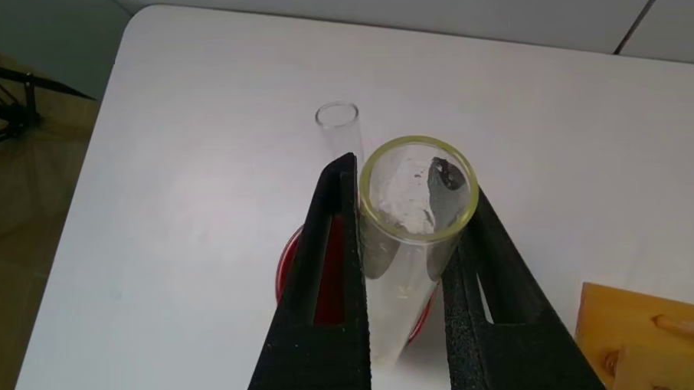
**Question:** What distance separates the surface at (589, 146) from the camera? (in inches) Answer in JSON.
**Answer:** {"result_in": 12.8}

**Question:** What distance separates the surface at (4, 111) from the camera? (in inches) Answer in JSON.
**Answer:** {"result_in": 52.6}

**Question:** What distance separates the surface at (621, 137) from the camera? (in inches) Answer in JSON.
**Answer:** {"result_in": 12.7}

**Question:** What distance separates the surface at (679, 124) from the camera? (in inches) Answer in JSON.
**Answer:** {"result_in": 12.4}

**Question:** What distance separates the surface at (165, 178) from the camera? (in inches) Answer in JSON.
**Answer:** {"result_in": 15.5}

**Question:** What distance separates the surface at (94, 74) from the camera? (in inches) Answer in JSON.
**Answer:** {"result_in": 30.6}

